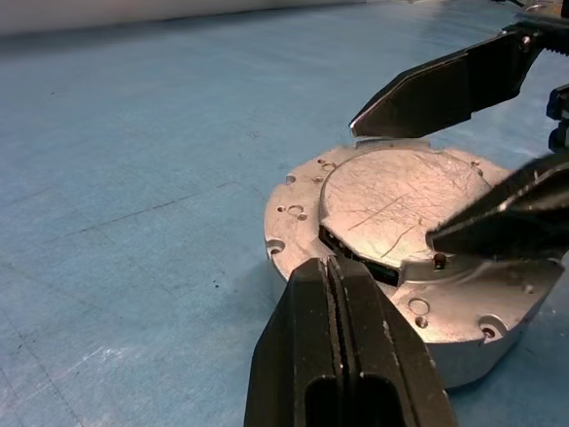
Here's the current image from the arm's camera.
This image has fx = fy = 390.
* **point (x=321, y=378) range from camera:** 5.8 cm
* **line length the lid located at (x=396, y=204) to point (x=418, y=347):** 6.2 cm
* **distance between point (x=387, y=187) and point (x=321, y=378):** 8.0 cm
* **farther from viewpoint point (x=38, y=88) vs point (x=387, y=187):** Point (x=38, y=88)
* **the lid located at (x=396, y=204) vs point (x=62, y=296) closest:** The lid located at (x=396, y=204)
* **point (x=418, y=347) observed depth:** 6.4 cm
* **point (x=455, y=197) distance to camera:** 12.0 cm
